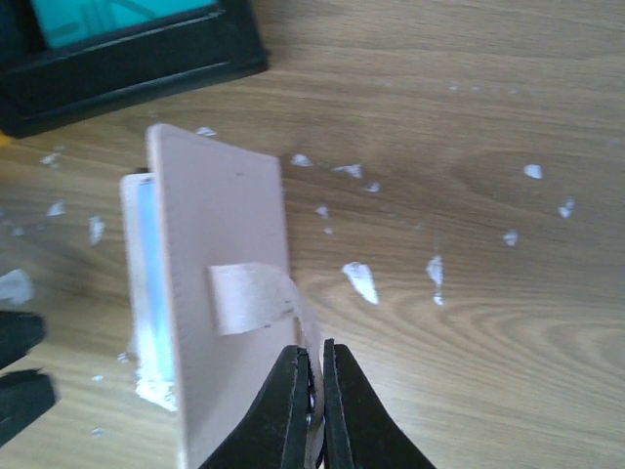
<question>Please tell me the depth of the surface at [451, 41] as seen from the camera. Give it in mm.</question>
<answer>About 173 mm.</answer>
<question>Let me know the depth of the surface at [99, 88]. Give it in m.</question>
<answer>The camera is 0.155 m from the surface at [99, 88].</answer>
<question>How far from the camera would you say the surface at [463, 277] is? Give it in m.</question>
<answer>That's 0.175 m.</answer>
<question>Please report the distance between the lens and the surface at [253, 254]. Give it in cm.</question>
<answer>I'd estimate 14.4 cm.</answer>
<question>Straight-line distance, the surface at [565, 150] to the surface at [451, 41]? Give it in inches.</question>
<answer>Roughly 2.8 in in a straight line.</answer>
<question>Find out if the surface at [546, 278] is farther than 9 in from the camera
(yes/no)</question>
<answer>No.</answer>
